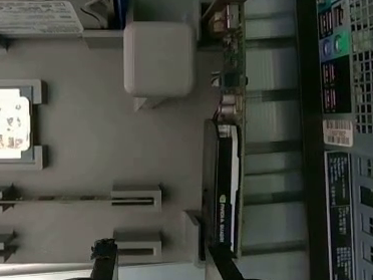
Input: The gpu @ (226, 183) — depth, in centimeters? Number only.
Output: 22.8
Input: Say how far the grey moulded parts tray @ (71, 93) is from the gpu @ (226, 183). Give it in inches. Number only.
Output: 5.3
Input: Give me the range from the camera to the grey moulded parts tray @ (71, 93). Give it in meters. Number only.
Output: 0.285
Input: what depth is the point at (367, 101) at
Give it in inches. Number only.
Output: 9.7
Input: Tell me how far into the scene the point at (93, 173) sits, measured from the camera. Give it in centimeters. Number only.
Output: 29.1
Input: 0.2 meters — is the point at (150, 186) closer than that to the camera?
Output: no
